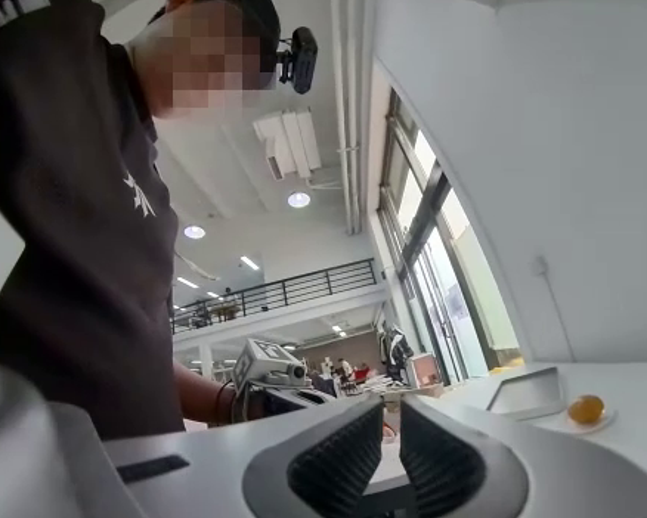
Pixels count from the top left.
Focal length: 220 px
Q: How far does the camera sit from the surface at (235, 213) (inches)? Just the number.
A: 228.1
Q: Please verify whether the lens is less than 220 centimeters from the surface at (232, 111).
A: no
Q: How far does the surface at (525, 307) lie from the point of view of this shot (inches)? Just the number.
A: 34.3
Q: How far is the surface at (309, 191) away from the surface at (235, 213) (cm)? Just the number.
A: 199.7
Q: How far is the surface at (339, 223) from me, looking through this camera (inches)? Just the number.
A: 234.8
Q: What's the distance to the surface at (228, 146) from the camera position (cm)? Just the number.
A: 428.7
